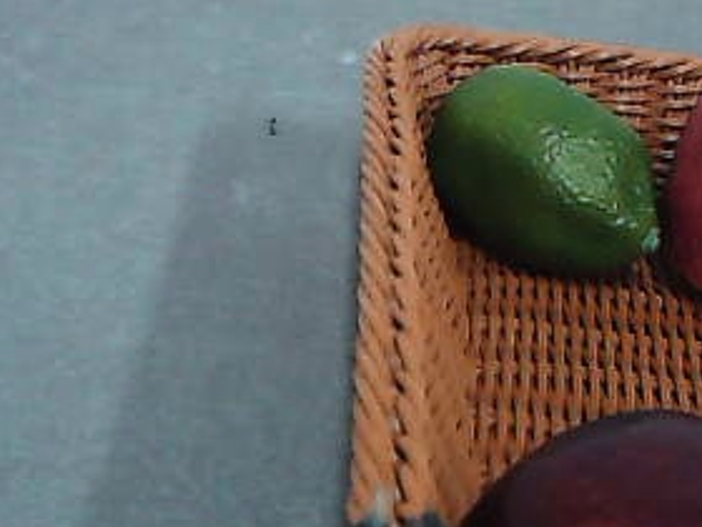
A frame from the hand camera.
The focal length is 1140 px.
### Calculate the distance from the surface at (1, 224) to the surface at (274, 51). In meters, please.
Close to 0.191 m.

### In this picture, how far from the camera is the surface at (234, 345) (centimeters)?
Approximately 34.3 cm.

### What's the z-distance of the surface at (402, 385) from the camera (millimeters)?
It's about 231 mm away.

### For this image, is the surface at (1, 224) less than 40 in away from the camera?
Yep

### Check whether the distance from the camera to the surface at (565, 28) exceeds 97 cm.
Nope

